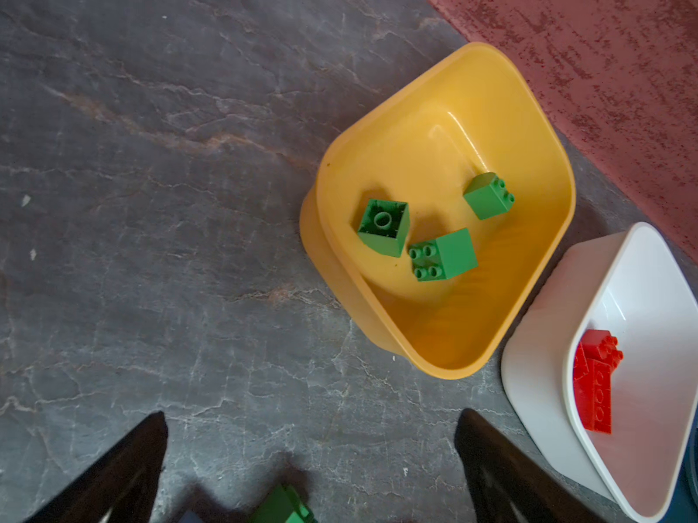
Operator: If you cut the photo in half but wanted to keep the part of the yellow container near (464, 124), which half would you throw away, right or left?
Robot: left
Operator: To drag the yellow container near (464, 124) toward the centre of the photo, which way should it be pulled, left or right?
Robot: left
